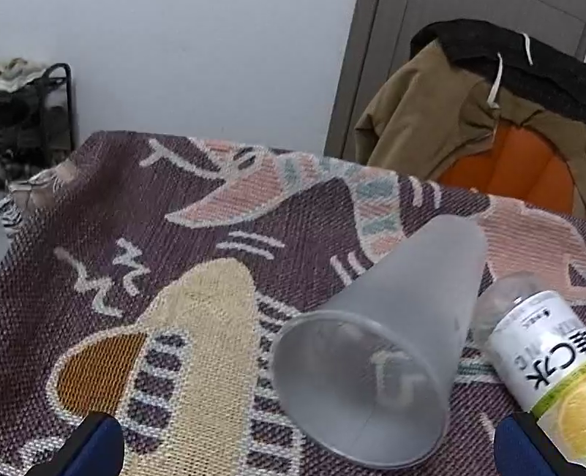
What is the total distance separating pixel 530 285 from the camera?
0.814ft

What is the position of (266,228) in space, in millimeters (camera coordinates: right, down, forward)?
(-20, -7, 349)

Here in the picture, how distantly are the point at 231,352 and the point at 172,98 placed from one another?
5.065 feet

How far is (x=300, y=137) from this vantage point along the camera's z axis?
1688 millimetres

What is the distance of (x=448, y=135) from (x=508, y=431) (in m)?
0.89

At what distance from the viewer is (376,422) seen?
0.697 ft

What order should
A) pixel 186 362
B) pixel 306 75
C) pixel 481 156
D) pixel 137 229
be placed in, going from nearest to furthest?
pixel 186 362 → pixel 137 229 → pixel 481 156 → pixel 306 75

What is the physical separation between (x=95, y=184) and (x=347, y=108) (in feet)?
4.61

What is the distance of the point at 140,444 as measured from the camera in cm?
19.3

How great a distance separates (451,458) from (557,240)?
0.26 m

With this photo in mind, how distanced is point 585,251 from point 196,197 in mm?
367

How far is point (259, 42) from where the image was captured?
1479 millimetres

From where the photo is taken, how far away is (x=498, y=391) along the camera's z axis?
0.824 feet

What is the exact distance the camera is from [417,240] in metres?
0.27

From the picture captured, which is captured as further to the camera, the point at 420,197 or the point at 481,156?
the point at 481,156

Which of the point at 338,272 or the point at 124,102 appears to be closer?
the point at 338,272

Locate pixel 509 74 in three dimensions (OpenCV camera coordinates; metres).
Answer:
(0.457, -0.362, 0.843)

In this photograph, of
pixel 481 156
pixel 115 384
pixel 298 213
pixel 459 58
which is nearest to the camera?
pixel 115 384

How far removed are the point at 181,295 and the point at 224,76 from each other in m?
1.43

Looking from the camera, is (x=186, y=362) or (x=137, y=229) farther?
(x=137, y=229)

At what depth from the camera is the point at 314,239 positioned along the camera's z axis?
13.68 inches

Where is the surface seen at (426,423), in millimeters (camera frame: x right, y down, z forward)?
(59, 81, 181)

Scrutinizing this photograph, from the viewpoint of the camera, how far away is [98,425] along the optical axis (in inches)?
3.77
